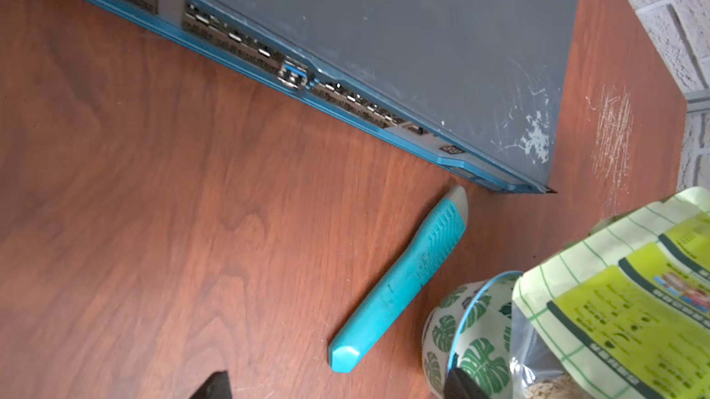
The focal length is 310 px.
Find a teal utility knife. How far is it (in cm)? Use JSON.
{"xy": [443, 228], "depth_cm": 22.9}
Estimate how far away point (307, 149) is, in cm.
18.9
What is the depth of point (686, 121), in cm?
58.5
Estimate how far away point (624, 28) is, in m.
0.416
